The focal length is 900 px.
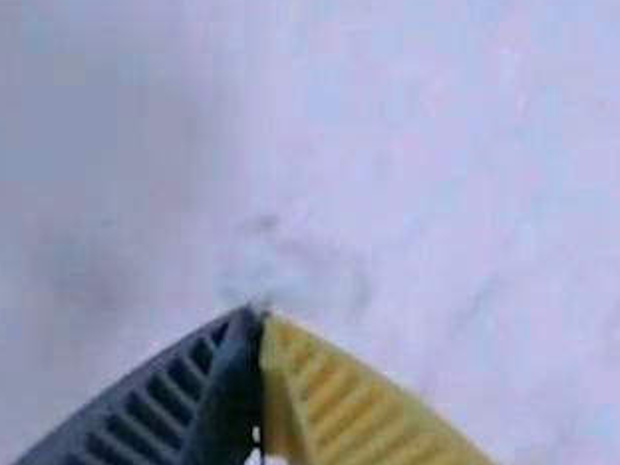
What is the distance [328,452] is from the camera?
104 mm

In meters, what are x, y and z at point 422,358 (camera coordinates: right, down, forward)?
(0.019, 0.021, 0.154)

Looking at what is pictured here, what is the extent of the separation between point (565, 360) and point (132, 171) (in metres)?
0.080

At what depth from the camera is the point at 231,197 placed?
151mm

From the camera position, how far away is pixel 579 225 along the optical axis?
0.505 feet

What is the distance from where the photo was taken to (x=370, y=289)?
0.153 metres

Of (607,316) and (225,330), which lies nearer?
(225,330)

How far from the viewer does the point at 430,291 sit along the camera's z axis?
15.4 cm

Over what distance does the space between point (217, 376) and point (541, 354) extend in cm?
6.6

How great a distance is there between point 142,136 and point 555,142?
7.0 cm

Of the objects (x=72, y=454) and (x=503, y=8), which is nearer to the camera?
(x=72, y=454)

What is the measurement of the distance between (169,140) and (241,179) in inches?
0.54

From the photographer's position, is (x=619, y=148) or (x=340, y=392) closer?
(x=340, y=392)

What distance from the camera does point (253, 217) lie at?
0.497ft

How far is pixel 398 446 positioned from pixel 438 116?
0.067 meters

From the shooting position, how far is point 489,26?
151mm

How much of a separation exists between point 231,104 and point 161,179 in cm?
1.7

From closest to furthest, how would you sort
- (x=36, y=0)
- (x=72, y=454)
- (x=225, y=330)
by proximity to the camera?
1. (x=72, y=454)
2. (x=225, y=330)
3. (x=36, y=0)

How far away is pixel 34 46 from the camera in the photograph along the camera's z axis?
148 mm

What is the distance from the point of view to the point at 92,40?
14.9 centimetres

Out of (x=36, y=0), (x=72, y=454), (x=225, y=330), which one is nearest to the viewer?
(x=72, y=454)

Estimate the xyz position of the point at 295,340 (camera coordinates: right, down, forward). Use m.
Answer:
(-0.002, 0.015, 0.125)

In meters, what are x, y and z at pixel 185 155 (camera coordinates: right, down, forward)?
(-0.021, -0.013, 0.151)
